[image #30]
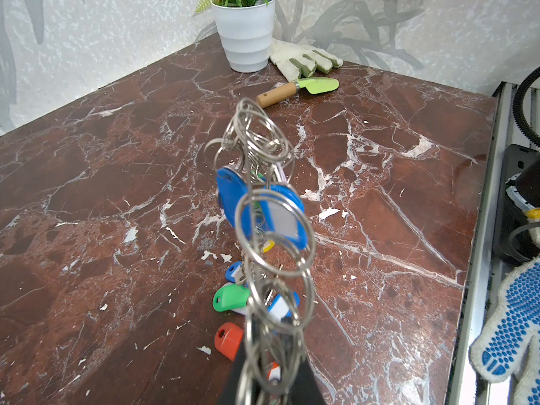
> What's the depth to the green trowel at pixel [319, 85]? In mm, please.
I'd estimate 447 millimetres.
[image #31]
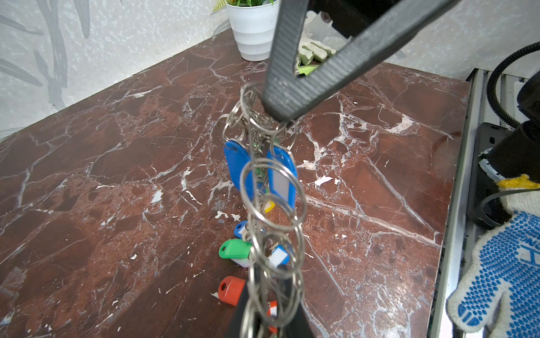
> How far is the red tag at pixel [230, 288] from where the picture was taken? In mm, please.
Somewhere near 194 millimetres.
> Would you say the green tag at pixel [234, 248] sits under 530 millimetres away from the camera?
Yes
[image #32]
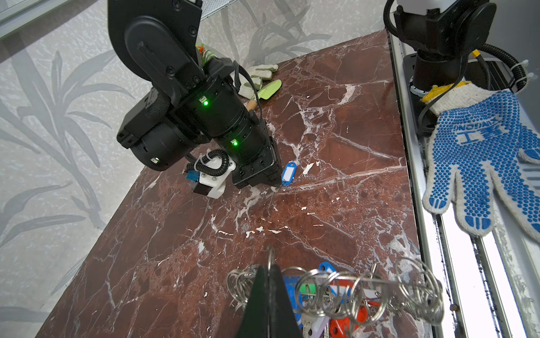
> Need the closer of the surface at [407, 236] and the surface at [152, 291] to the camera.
The surface at [407, 236] is closer.
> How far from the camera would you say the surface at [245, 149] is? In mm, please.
I'd estimate 246 millimetres.
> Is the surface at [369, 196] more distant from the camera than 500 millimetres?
No
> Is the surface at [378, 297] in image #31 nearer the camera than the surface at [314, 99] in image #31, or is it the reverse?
That's the surface at [314, 99] in image #31.
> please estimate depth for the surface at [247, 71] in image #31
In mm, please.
Estimated at 488 millimetres.
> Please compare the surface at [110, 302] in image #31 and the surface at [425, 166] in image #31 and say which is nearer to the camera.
Pretty sure it's the surface at [110, 302] in image #31.
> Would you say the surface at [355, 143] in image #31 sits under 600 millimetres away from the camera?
Yes
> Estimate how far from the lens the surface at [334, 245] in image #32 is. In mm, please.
It's about 265 millimetres away.
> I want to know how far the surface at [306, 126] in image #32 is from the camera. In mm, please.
It's about 413 millimetres away.
